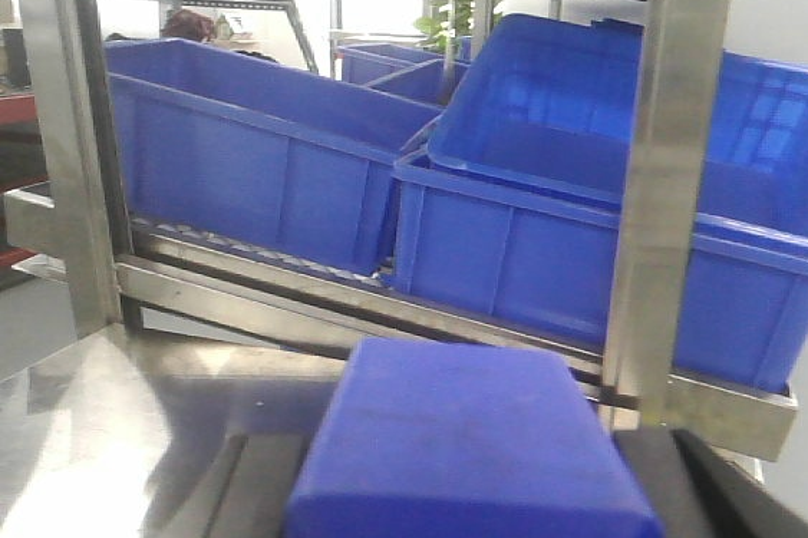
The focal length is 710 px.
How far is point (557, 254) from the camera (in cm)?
73.4
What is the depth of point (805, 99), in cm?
87.4
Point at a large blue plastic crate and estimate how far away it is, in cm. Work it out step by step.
Pixel: (470, 518)
Endpoints: (292, 497), (643, 497)
Size in pixels = 643 - 292 = 351 px
Real size ≈ 3.9 cm
Distance = focal length × real size / size in pixels = 710 × 3.9 / 351 = 7.9 cm
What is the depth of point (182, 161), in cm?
85.5
